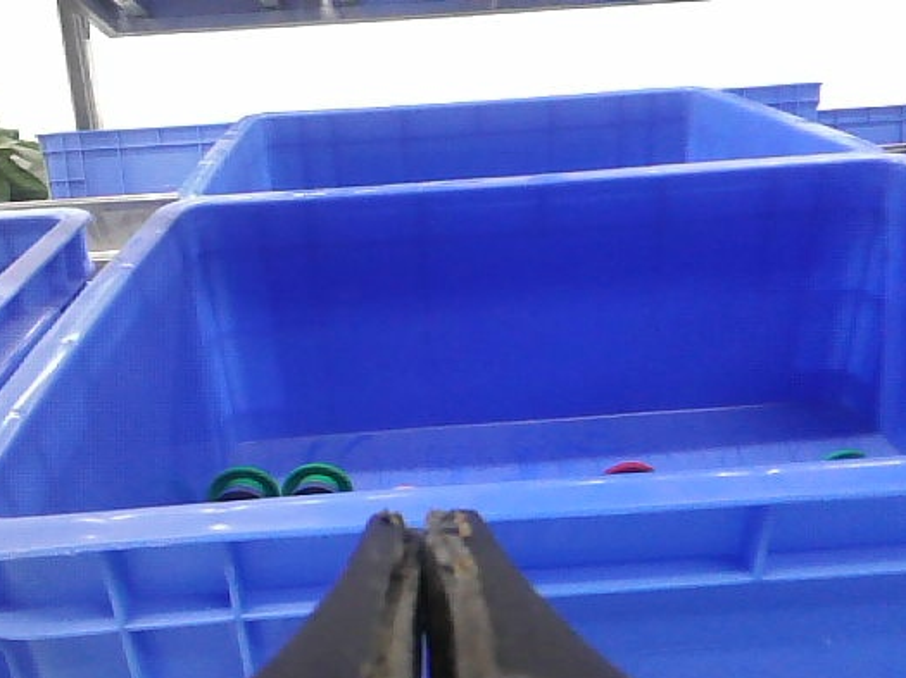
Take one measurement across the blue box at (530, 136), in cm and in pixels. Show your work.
True span: about 42.4 cm
Edge pixels: (207, 156), (798, 120)
Apparent span = sqrt((798 - 207)^2 + (156 - 120)^2) = 592 px
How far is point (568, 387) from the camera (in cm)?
54.2
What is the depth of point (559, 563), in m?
0.219
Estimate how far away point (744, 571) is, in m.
0.220
